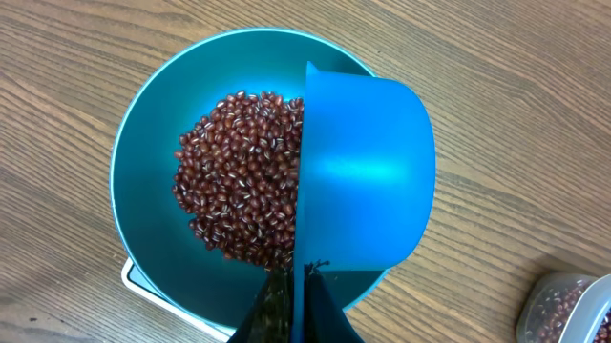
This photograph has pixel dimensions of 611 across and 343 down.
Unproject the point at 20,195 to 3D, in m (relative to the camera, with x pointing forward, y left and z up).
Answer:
(0.256, 0.236, -0.022)

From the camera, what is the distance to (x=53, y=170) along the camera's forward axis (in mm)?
258

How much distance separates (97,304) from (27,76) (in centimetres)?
20.1

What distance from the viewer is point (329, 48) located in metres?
0.167

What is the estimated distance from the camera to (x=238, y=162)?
0.682 ft

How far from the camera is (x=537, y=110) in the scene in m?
0.279

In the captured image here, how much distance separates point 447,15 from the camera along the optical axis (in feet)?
0.911

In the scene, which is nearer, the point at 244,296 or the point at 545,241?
the point at 244,296

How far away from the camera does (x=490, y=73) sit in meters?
0.278

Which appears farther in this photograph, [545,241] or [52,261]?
[545,241]

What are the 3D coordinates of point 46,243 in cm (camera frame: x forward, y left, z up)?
(25.7, 21.5, -6.2)

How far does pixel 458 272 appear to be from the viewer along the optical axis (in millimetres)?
272

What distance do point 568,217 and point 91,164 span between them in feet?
1.388

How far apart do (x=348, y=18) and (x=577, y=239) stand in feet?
0.941

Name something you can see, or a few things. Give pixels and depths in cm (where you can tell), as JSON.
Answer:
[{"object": "bowl", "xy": [153, 210], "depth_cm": 18.6}, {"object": "small blue scoop", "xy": [368, 171]}, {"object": "beans", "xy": [239, 181], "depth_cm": 20.6}]

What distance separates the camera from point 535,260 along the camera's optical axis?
0.276 m

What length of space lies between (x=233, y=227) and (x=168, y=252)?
43 millimetres

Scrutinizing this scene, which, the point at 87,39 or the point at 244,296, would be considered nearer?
the point at 244,296
